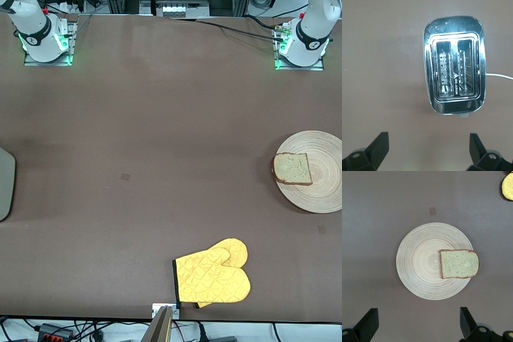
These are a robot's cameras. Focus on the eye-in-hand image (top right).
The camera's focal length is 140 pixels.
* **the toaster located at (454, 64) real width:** 155 mm
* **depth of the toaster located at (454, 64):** 348 mm
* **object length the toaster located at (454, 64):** 247 mm
